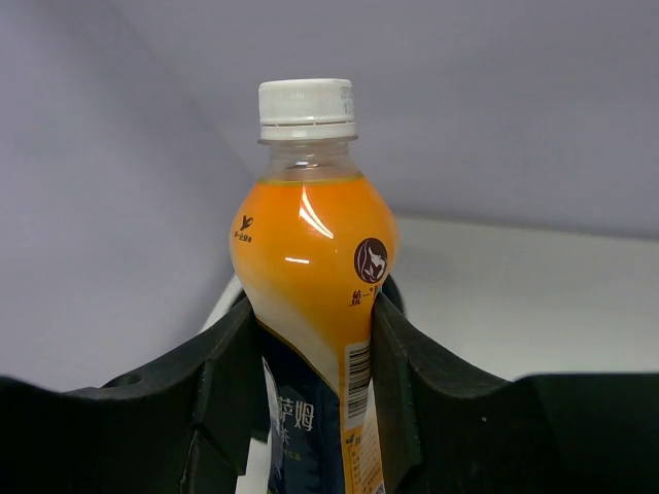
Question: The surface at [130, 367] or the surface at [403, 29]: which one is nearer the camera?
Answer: The surface at [403, 29].

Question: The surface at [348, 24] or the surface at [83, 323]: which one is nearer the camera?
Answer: The surface at [348, 24].

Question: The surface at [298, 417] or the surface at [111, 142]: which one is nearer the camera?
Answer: The surface at [298, 417].

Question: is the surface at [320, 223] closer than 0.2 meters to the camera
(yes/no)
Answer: Yes.

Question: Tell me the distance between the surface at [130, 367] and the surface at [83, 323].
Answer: 0.121 meters.

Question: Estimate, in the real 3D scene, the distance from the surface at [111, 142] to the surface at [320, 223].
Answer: 0.651 meters.

